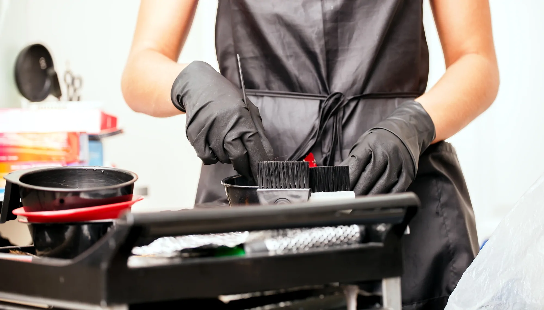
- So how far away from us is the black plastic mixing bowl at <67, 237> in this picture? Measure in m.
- 0.729 m
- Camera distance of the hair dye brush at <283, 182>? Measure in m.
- 0.851 m
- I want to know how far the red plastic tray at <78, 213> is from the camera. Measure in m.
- 0.736 m
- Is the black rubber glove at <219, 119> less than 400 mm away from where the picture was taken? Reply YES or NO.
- NO
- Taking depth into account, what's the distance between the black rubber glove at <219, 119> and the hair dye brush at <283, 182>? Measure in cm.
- 19.8 cm
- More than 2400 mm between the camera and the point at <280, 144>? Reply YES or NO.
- NO
